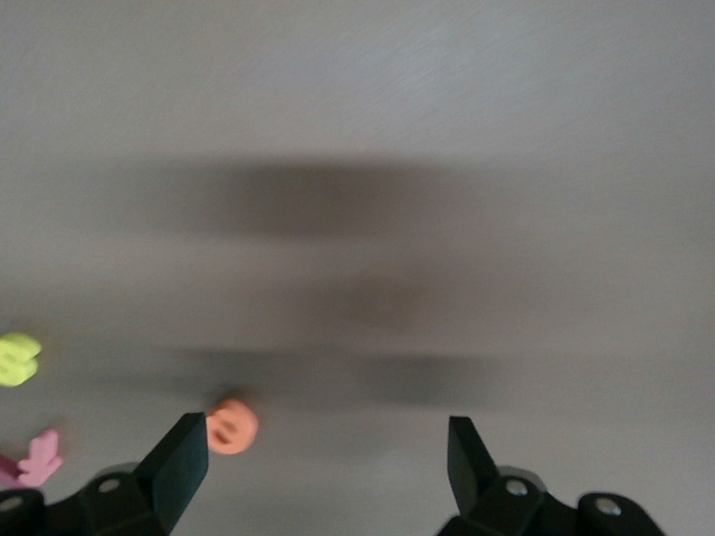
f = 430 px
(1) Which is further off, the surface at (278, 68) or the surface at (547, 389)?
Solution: surface at (547, 389)
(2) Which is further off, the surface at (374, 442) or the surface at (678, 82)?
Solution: surface at (374, 442)
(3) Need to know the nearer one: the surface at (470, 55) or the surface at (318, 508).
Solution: surface at (470, 55)
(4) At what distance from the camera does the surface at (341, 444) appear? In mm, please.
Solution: 220
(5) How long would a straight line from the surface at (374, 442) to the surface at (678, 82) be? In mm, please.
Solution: 203
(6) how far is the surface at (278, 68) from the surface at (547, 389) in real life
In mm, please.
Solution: 185
